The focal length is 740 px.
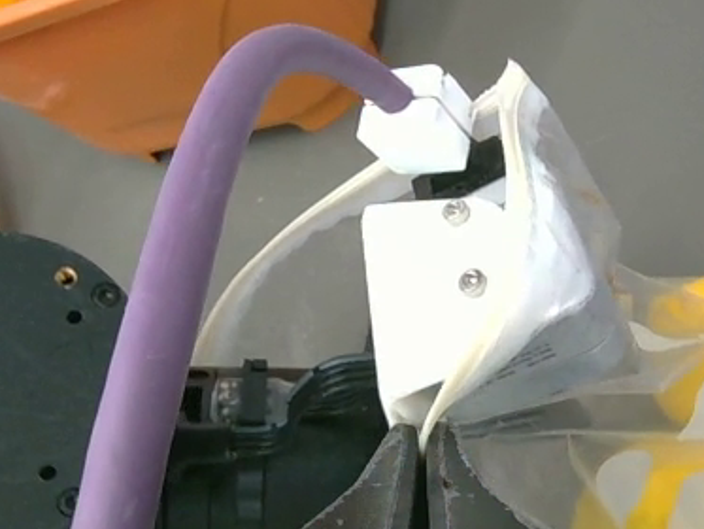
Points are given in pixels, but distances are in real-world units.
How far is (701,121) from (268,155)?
0.274 metres

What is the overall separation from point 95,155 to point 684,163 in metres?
0.439

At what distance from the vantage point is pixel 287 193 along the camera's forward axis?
0.491m

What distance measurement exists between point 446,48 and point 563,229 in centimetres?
35.9

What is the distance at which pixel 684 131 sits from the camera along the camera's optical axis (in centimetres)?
36.9

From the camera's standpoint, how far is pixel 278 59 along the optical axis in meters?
0.114

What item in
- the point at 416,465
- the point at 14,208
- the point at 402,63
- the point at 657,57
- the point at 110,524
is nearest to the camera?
the point at 110,524

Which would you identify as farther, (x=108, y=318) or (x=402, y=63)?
(x=402, y=63)

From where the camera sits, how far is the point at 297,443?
19.2 centimetres

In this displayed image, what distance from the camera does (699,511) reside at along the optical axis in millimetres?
225

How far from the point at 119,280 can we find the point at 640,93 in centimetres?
36.5

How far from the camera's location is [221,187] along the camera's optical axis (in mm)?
97

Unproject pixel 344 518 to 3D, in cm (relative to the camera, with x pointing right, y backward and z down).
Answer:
(-0.1, -9.2, 3.2)

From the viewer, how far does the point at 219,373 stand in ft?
0.662

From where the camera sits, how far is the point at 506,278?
133 mm

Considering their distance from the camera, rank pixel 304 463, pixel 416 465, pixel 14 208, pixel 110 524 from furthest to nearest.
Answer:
pixel 14 208, pixel 304 463, pixel 416 465, pixel 110 524

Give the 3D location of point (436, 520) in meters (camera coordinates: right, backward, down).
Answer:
(0.011, -0.092, 0.033)

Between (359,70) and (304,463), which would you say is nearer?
(359,70)

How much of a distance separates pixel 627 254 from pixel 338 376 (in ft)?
0.709

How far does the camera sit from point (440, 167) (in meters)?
0.155

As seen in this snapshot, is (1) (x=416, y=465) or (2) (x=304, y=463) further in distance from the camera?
(2) (x=304, y=463)

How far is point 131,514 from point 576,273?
0.285 feet

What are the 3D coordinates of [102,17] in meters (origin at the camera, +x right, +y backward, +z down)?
(-0.119, -0.385, -0.118)
